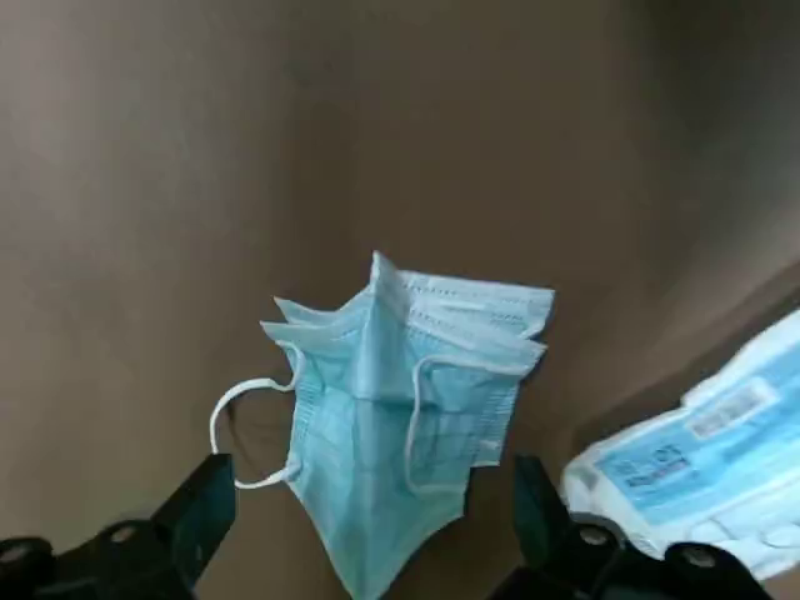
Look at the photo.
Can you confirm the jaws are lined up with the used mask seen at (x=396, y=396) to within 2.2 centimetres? Yes
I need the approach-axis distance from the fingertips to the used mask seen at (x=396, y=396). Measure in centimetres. Approx. 4 centimetres
